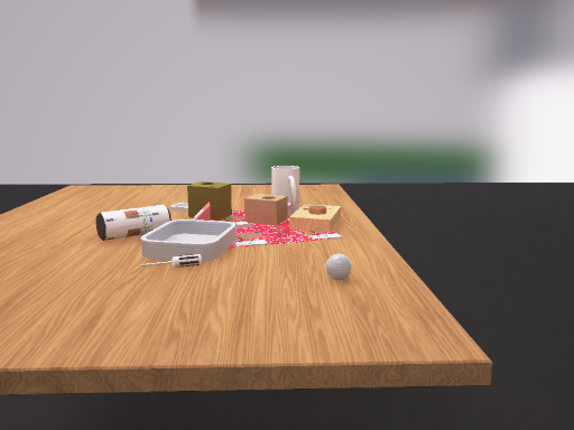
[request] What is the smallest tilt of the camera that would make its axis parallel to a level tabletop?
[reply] 13°.
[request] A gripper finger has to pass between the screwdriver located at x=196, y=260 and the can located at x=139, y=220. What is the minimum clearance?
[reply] 7.2 in.
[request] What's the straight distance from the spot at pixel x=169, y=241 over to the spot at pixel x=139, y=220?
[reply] 6.1 in.
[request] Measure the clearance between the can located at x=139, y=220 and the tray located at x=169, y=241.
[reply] 0.7 in.
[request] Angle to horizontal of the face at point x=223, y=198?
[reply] 90°.
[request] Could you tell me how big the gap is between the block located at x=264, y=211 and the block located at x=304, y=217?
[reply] 1.1 in.
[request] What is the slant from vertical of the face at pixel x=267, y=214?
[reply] 0°.
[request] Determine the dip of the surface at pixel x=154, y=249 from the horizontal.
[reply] 90°.
